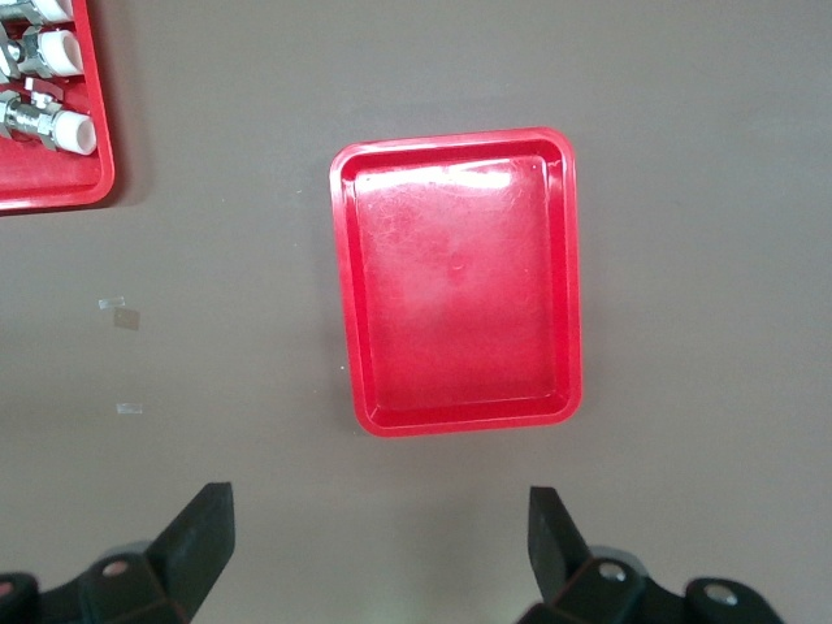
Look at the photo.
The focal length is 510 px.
In this image, is the red tray at (458, 226) less than 0.26 meters from the tips of the fingers?
[a] No [b] Yes
-> [a] No
